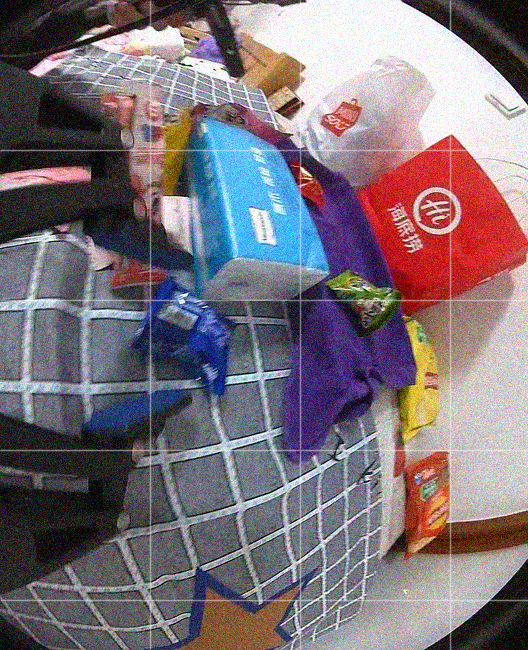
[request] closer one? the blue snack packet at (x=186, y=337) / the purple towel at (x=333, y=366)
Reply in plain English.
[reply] It looks like the blue snack packet is nearer.
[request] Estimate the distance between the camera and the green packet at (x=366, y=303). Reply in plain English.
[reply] 24.5 centimeters from the camera.
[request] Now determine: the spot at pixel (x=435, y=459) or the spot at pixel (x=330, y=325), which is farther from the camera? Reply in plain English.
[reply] The spot at pixel (x=435, y=459), by depth.
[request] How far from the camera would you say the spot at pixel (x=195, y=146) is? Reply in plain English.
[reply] Around 16.2 centimeters.
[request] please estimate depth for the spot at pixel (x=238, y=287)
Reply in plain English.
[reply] The camera is 16.3 centimeters from the spot at pixel (x=238, y=287).
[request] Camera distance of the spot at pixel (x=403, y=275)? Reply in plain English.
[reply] Estimated at 32.0 centimeters.
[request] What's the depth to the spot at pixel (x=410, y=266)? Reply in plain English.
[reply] Somewhere near 31.1 centimeters.
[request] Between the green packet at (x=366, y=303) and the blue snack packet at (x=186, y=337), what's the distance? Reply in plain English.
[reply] About 19.4 centimeters.
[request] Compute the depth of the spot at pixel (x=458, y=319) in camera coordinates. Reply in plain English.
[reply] It's 33.3 centimeters away.
